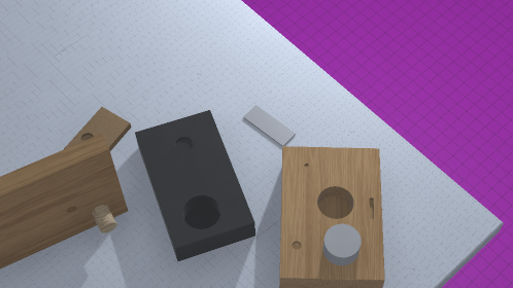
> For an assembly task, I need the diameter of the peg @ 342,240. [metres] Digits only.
0.042
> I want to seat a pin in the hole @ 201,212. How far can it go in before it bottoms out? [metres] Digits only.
0.024
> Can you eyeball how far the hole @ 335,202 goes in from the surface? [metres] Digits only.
0.027
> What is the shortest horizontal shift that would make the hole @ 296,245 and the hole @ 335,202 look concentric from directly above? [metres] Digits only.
0.073
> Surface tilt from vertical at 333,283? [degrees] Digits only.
2
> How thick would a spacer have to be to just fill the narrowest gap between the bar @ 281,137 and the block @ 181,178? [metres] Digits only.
0.043
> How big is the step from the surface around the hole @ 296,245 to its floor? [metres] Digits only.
0.004
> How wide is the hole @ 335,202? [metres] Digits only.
0.044
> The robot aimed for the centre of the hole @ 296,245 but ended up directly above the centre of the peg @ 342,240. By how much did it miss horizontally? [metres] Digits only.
0.052
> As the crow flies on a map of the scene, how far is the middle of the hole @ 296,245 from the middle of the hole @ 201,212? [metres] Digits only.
0.123
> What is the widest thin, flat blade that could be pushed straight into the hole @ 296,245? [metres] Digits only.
0.011
